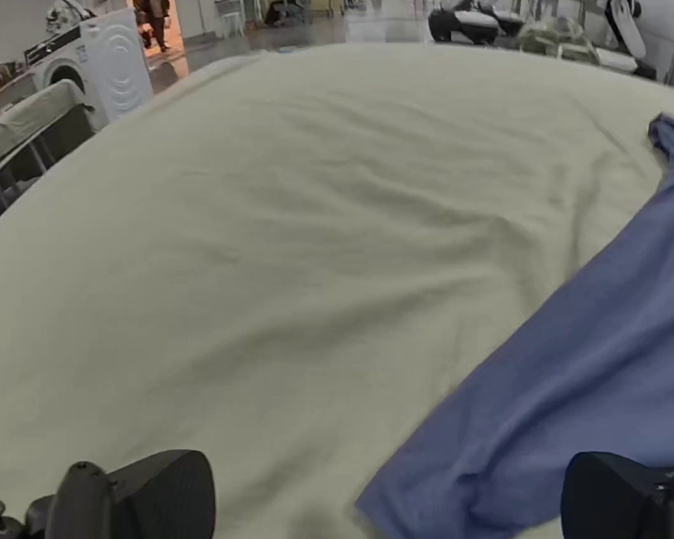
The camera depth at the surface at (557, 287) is 184 mm.
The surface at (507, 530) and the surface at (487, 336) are 96 mm apart.
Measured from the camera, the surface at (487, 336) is 170 mm away.
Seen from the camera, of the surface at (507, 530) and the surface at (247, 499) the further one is the surface at (247, 499).
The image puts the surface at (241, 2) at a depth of 5372 mm.
